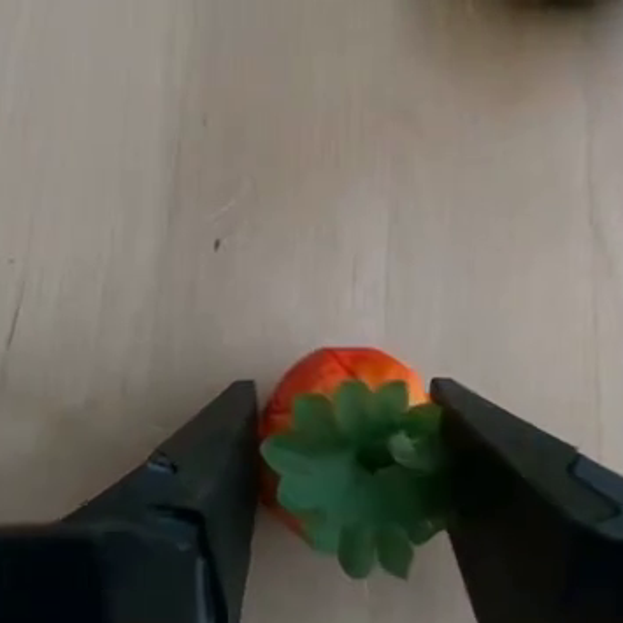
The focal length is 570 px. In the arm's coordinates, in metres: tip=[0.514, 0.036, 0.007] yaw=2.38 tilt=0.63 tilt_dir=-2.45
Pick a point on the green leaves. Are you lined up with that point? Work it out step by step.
Green leaves: pixel (427, 444)
Where the gripper would land, going straight down: (335, 413)
Gap right in the picture ≈ 0.010 m
Gap up in the picture ≈ -0.006 m
Picture right, in the arm's axes = (cos(yaw), sin(yaw)) = (cos(2.38), sin(2.38)) = (-0.724, 0.690)
Picture up, in the arm's axes = (-sin(yaw), cos(yaw)) = (-0.690, -0.724)
Move = gap right * picture right + gap up * picture up = 0.010 * (-0.724, 0.690) + (-0.006) * (-0.690, -0.724) = (-0.003, 0.011) m
New position = tip + move = (0.514, 0.036) + (-0.003, 0.011) = (0.511, 0.047) m
Distance to move = sqrt((-0.003)^2 + 0.011^2) = 0.011 m
Lined up (within 0.02 m)? 0.011 < 0.02, so yes
